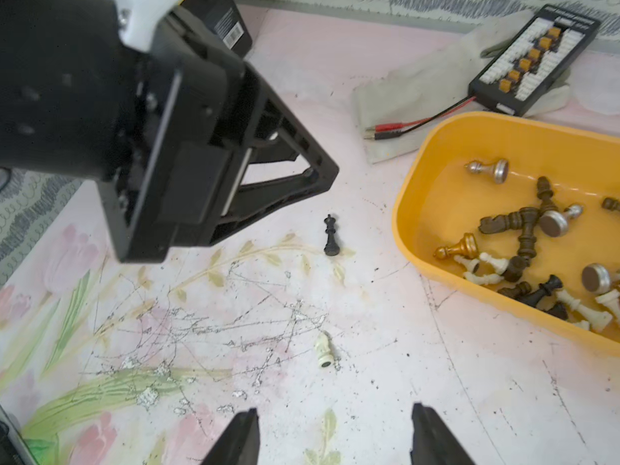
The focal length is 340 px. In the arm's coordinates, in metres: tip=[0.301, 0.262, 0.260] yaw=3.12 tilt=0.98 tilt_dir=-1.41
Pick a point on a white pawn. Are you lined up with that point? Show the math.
White pawn: pixel (600, 318)
Where the gripper would land, going straight down: (399, 428)
Error right in the image ≈ 0.171 m
Error up in the image ≈ 0.076 m
Image right, in the arm's axes = (cos(yaw), sin(yaw)) = (cos(3.12), sin(3.12)) = (-1.000, 0.022)
Image up, in the arm's axes = (-sin(yaw), cos(yaw)) = (-0.022, -1.000)
Move = error right * image right + error up * image up = 0.171 * (-1.000, 0.022) + 0.076 * (-0.022, -1.000) = (-0.173, -0.072) m
New position = tip + move = (0.301, 0.262) + (-0.173, -0.072) = (0.128, 0.190) m
Length of the move = sqrt((-0.173)^2 + (-0.072)^2) = 0.187 m
Lined up (within 0.02 m)? 0.187 >= 0.02, so no
